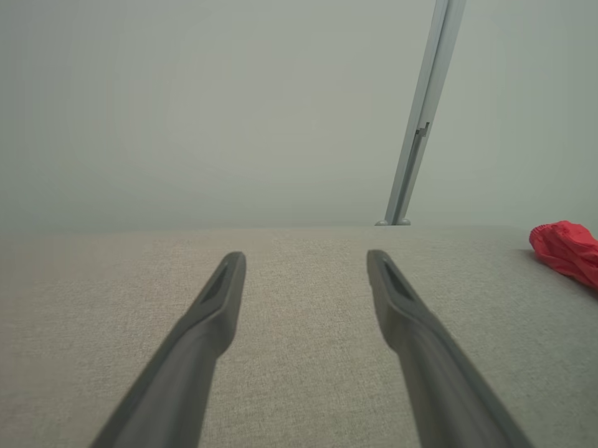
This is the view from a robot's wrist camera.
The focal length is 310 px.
The depth of the pale wall at (162, 93) is 59.1 cm.
Out of the point at (137, 312) and the point at (511, 270), the one further from the camera is the point at (511, 270).
Relative to the camera, the point at (99, 330) sits at a depth of 23.7 cm.
The distance from the camera to the point at (354, 277) is 33.1 cm.
In this image, the depth of the point at (66, 297) is roughly 26.9 cm.
